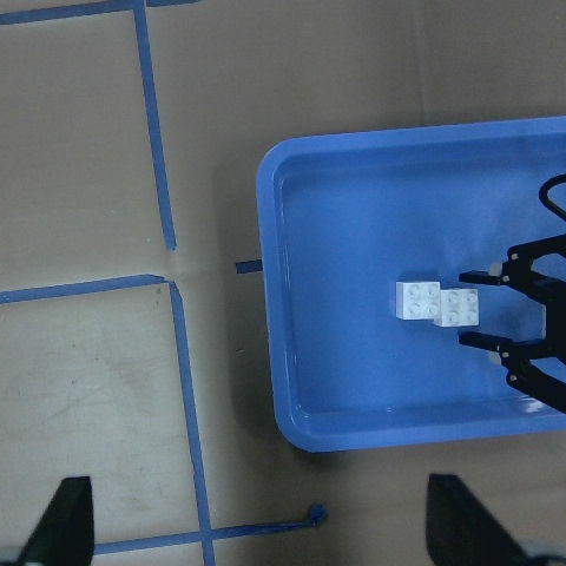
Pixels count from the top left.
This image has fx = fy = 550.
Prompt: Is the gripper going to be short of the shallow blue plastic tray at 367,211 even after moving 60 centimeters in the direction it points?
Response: no

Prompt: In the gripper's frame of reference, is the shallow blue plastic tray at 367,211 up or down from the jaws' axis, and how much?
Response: up: 8.5 centimeters

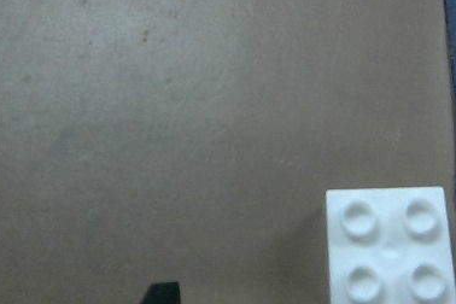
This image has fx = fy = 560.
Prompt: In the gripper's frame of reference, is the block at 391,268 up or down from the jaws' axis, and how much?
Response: up: 1.5 centimeters

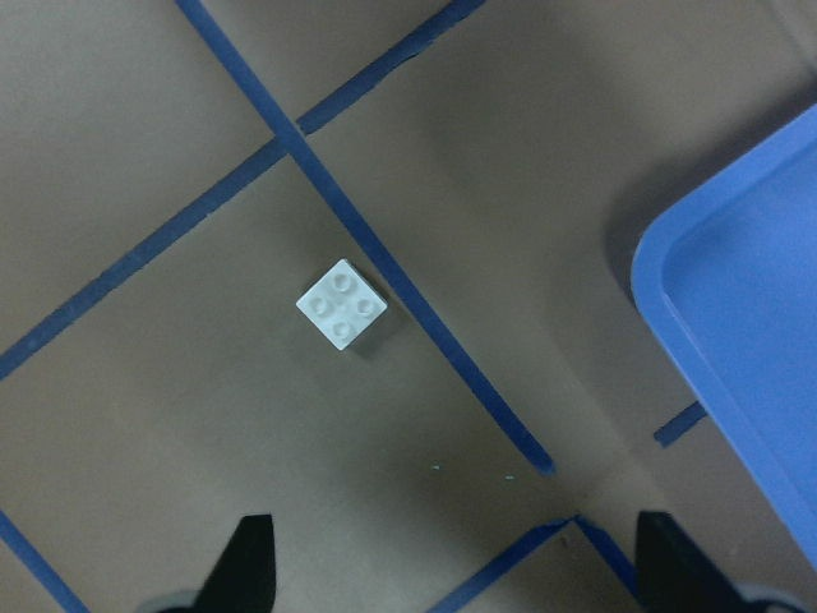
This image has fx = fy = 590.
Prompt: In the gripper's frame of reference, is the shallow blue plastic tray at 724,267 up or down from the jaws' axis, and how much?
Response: up: 6.2 centimeters

